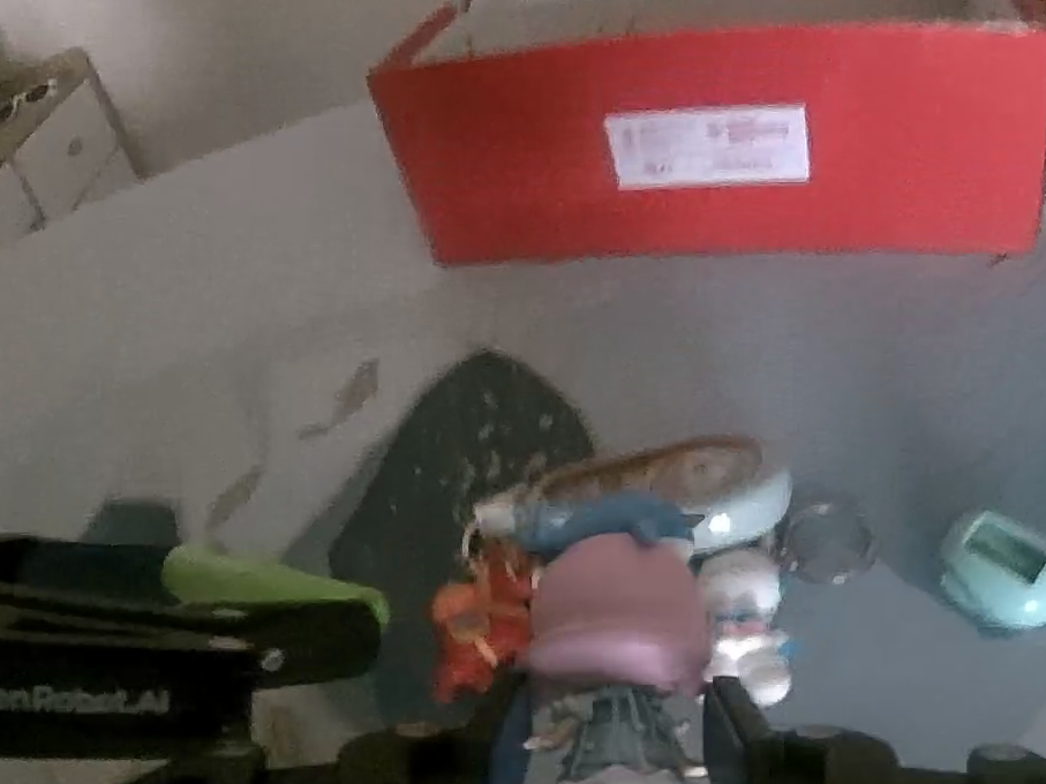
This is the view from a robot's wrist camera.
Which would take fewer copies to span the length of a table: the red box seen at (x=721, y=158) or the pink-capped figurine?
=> the red box
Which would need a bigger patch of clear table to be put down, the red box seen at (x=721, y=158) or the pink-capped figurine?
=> the red box
